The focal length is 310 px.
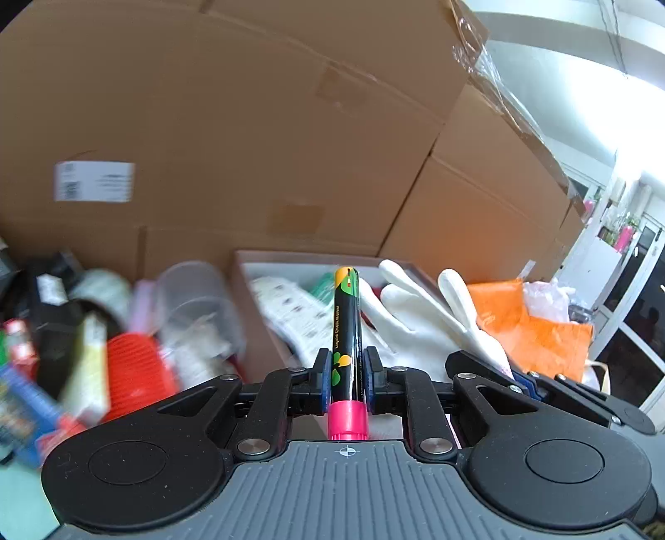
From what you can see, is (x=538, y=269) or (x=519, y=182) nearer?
(x=519, y=182)

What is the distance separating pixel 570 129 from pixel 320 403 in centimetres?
289.1

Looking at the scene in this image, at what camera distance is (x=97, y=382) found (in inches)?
7.31

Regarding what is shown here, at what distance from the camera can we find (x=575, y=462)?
44 mm

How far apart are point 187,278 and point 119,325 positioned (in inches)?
3.54

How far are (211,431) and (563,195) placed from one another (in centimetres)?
94.9

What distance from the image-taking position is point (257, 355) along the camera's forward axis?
27.7 centimetres

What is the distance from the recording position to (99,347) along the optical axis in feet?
0.710

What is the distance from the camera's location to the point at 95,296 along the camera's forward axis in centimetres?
22.8

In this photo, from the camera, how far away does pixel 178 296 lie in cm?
27.3

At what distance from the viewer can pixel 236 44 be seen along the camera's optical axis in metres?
0.203

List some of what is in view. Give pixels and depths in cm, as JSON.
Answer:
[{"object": "orange bag", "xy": [520, 328], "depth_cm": 64.3}, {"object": "black marker", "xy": [346, 332], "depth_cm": 13.2}]

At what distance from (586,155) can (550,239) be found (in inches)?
90.37

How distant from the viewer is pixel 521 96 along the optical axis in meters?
1.855

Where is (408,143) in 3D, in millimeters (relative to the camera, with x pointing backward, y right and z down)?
(-372, 84, -180)

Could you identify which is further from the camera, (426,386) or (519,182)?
(519,182)

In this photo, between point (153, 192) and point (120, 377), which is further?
point (153, 192)

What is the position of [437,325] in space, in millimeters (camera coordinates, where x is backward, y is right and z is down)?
(-185, 57, 27)
